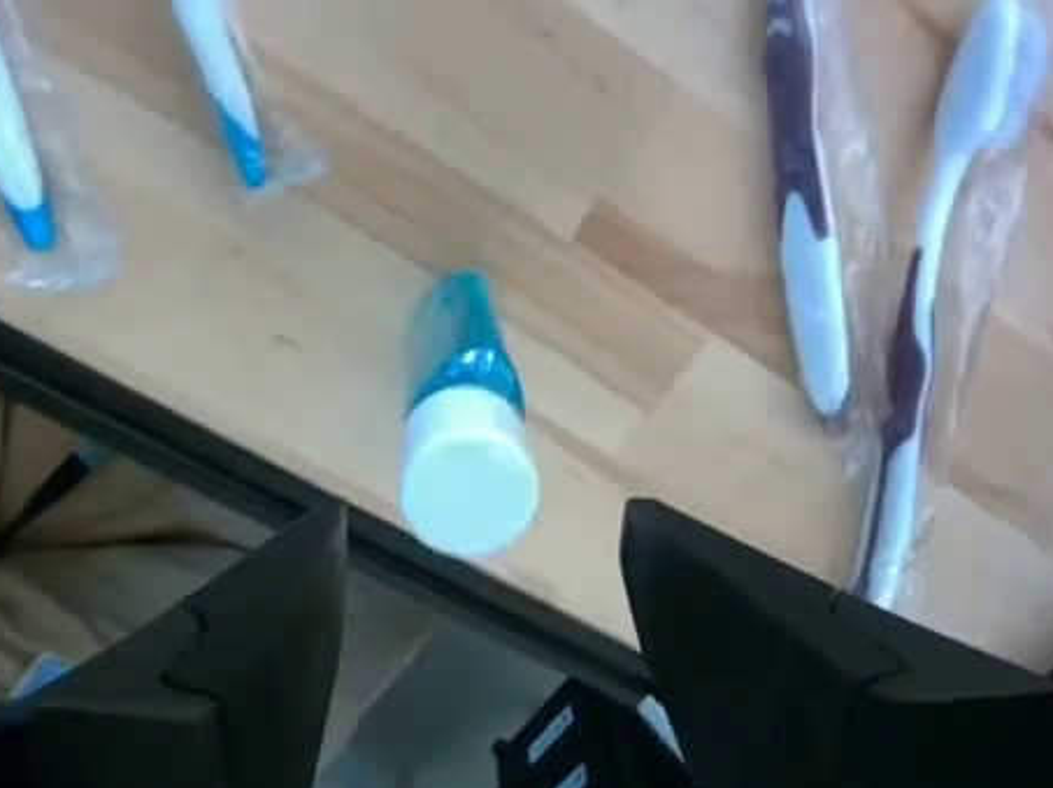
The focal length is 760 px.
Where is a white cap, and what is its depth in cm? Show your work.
Location: (470, 480)
Opposite edges: (470, 387), (470, 556)
Size in pixels = 556 - 387 = 169 px
True size ~ 2.7 cm
Distance = focal length * true size / size in pixels = 760 * 2.7 / 169 = 12.1 cm
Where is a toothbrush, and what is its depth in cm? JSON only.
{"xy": [998, 73], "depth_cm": 17.2}
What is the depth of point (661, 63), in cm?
17.8
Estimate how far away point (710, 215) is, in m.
0.194
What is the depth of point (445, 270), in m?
0.199
